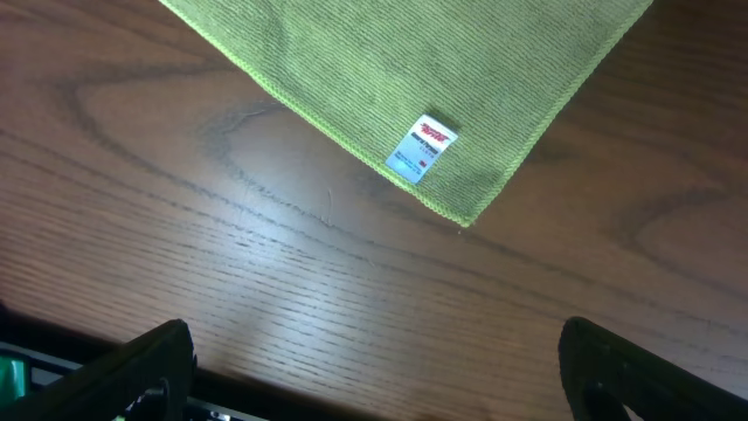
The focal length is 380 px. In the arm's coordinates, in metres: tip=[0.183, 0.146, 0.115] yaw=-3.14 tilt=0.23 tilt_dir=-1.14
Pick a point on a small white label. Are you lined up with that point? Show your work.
Small white label: pixel (420, 149)
Going straight down, the gripper lands at: (393, 221)
Error right in the image ≈ 0.014 m
Error up in the image ≈ 0.042 m
Image right, in the arm's axes = (cos(yaw), sin(yaw)) = (cos(-3.14), sin(-3.14)) = (-1.000, -0.002)
Image up, in the arm's axes = (-sin(yaw), cos(yaw)) = (0.002, -1.000)
Move = error right × image right + error up × image up = 0.014 × (-1.000, -0.002) + 0.042 × (0.002, -1.000) = (-0.014, -0.042) m
Goal = tip + move = (0.183, 0.146) + (-0.014, -0.042) = (0.169, 0.104) m
Distance to move = √((-0.014)² + (-0.042)²) = 0.044 m
Lined up (within 0.02 m)? 0.044 ≥ 0.02, so no
